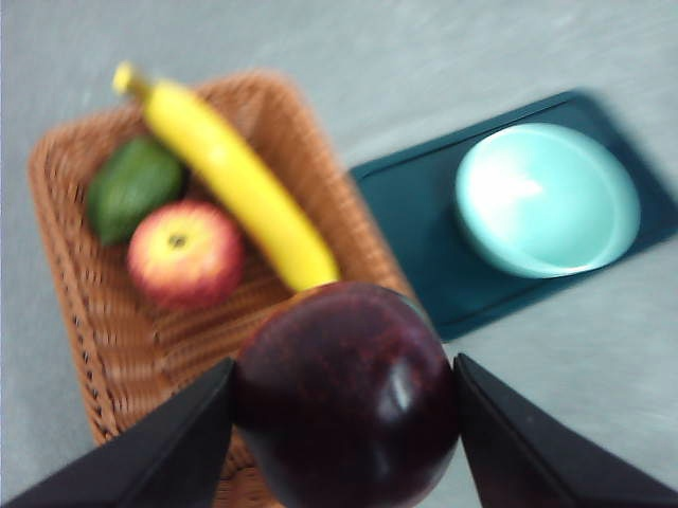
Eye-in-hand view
> What depth would a depth sensor at the camera report for the plum at (x=349, y=395) in centimetres?
Approximately 10.0 centimeters
> what is distance of point (x=252, y=160) to the camera
Use centimetres.
Approximately 34.3 centimeters
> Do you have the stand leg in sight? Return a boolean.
False
